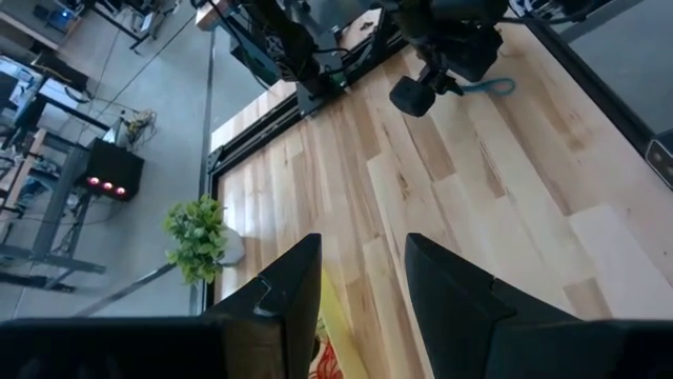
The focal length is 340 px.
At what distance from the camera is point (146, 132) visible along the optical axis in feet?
12.933

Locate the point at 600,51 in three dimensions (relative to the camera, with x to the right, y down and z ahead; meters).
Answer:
(0.354, -0.191, 0.455)

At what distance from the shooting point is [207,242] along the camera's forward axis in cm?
61.1

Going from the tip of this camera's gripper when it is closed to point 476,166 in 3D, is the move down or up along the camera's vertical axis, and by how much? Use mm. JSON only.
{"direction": "up", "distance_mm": 55}

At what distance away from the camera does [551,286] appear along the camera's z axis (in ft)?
1.218

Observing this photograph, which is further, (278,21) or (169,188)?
(169,188)

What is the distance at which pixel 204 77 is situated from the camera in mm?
3551

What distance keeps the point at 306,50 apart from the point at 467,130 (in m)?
0.358

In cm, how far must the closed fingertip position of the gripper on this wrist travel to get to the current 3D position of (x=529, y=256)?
36.1

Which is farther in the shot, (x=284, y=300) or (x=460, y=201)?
(x=460, y=201)

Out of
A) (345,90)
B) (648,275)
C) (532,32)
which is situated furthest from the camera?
(345,90)

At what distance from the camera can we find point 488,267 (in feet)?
1.372

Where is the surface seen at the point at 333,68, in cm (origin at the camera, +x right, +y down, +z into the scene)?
(-1.1, -25.5, 70.3)

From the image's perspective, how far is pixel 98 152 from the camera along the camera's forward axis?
10.934 ft

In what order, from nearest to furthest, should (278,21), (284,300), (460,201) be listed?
(284,300)
(460,201)
(278,21)

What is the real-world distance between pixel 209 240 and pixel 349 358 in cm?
32.5

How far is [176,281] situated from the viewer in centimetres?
243.4

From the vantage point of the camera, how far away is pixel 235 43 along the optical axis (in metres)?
2.005

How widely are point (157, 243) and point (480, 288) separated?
10.314ft

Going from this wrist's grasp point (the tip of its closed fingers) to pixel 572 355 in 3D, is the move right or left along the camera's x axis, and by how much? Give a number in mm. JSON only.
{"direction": "right", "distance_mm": 19}

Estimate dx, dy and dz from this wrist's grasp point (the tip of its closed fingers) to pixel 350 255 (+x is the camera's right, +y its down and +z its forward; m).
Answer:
(0.009, 0.081, 0.438)

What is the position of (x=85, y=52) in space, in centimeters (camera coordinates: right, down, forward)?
(-362.0, -200.6, 481.1)

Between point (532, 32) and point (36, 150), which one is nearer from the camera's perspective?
point (532, 32)

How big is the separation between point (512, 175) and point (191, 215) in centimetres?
53.8

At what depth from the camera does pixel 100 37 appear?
5059 millimetres

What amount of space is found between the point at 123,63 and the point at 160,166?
2.725 meters

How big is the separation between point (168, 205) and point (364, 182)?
277.3cm
